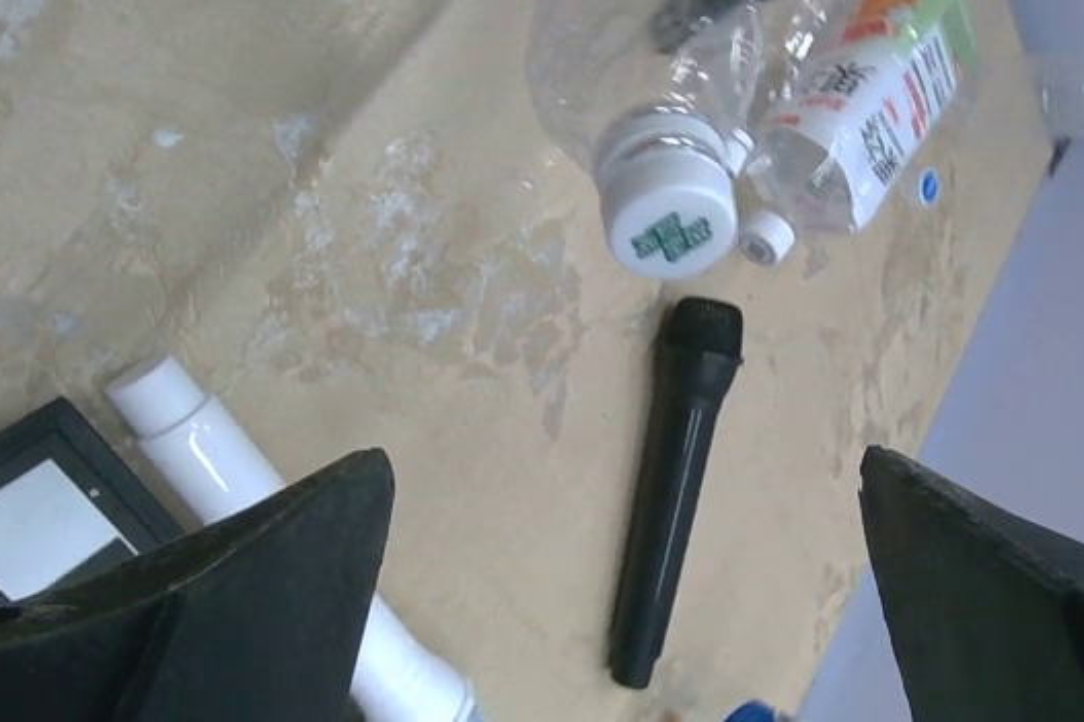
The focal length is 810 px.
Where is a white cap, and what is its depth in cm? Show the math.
Location: (768, 237)
Edge pixels: (767, 210), (767, 264)
Size in pixels = 264 − 210 = 54 px
True size ≈ 3.1 cm
Distance = focal length × true size ÷ size in pixels = 810 × 3.1 ÷ 54 = 46.5 cm
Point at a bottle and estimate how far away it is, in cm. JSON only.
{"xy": [644, 50], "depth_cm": 19.2}
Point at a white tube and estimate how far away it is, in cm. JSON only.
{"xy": [424, 720], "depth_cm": 35.7}
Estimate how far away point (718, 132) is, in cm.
18.7
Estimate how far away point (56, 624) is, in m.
0.072
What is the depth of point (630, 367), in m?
0.469
